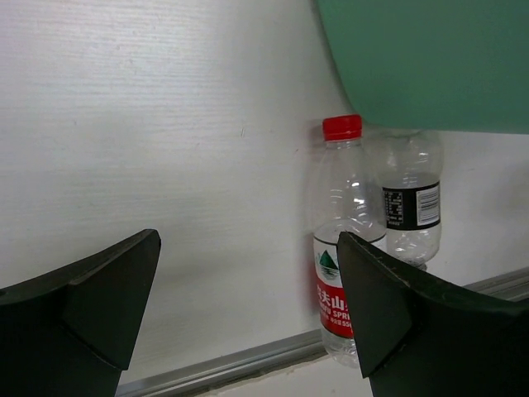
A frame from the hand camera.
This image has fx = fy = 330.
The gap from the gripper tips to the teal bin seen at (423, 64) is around 6.2 inches.
